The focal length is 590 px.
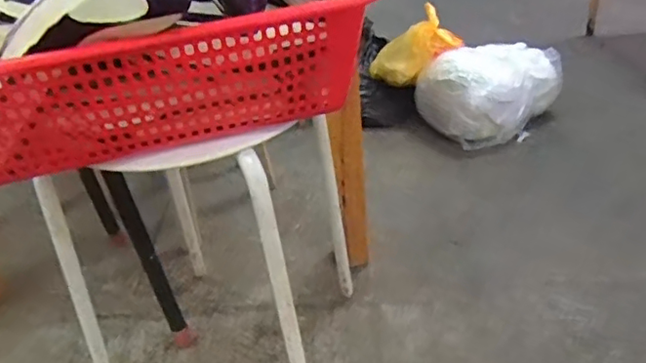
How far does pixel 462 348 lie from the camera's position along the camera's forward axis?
0.846 metres

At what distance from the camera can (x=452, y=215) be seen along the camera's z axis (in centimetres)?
112.8

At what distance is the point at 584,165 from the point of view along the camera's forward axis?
1235 millimetres

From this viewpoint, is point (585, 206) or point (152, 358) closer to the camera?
point (152, 358)

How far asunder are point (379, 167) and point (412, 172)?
68 millimetres

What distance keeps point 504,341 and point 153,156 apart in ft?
1.902

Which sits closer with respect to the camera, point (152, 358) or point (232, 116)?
point (232, 116)

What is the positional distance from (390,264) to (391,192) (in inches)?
7.71

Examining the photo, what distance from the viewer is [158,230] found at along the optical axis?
1062 millimetres

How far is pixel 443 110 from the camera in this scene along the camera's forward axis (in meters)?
1.332

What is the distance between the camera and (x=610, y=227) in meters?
1.052

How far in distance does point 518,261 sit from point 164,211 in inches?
24.42

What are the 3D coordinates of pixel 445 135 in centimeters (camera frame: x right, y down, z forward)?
(27.9, -10.6, 135.4)

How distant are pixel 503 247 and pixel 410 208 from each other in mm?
186

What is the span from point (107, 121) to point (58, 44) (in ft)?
0.245

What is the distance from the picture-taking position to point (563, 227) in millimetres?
1074

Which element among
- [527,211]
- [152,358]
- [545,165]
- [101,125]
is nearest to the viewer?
[101,125]

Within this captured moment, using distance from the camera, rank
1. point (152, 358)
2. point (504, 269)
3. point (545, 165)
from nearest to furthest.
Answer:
point (152, 358), point (504, 269), point (545, 165)

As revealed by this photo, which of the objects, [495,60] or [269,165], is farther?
[495,60]

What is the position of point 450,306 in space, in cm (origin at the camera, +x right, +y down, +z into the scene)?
(19.5, 19.2, 90.7)

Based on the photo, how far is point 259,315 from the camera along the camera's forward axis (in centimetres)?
92.5

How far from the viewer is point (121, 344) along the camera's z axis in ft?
2.917

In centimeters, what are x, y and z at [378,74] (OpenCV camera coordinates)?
(13.0, -25.1, 139.7)
